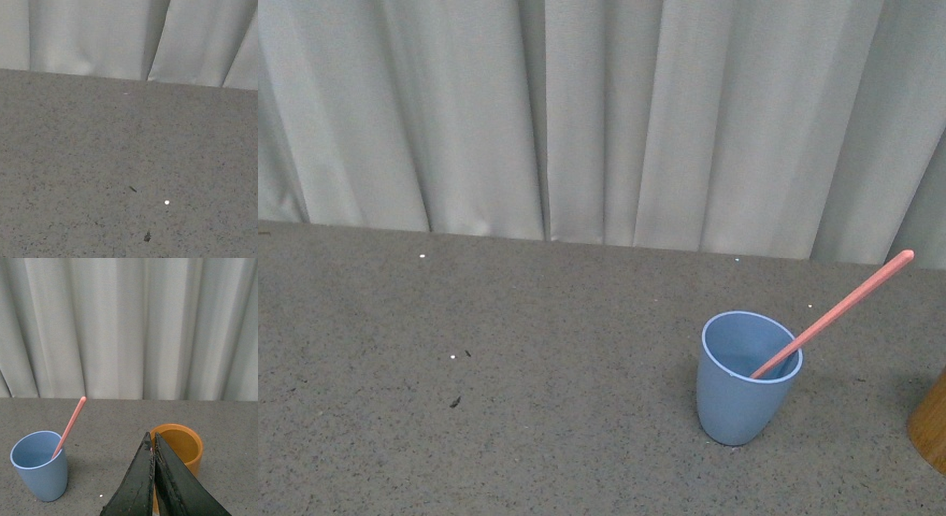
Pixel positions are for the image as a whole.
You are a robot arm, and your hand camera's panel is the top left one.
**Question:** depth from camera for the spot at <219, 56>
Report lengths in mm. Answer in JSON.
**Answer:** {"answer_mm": 673}

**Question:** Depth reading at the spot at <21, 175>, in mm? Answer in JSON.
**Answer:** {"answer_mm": 459}

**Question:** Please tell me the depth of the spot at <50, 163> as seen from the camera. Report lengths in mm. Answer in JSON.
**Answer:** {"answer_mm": 485}

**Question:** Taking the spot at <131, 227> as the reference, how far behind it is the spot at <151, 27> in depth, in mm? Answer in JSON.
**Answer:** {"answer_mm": 199}

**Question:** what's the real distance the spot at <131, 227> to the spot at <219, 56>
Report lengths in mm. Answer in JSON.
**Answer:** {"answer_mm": 360}

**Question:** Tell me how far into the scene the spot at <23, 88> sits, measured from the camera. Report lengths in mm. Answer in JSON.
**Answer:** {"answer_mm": 602}

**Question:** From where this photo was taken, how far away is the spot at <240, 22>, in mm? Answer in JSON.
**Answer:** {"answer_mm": 640}

